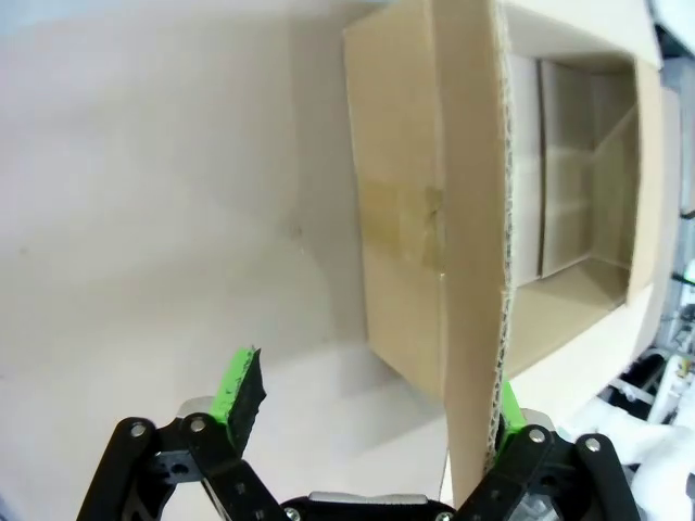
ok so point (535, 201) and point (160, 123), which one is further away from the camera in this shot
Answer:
Point (535, 201).
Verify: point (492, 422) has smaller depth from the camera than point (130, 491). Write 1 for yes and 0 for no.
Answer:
0
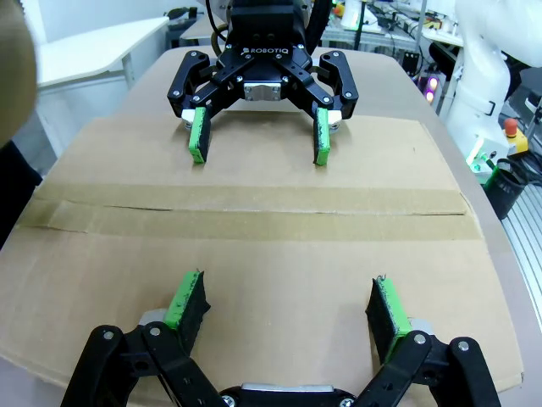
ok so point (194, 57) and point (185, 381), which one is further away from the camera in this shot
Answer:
Point (194, 57).
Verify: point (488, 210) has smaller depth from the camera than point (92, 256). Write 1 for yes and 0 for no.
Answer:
0
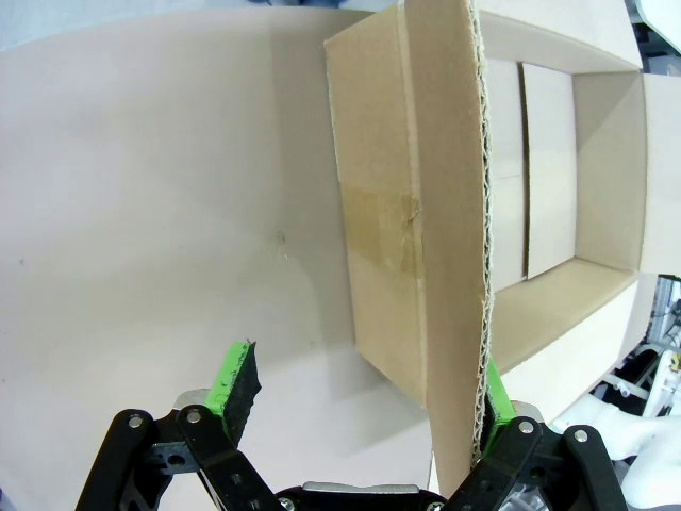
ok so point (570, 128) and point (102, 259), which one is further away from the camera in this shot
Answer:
Point (570, 128).
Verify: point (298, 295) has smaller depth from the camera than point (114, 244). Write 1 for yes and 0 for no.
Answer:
0
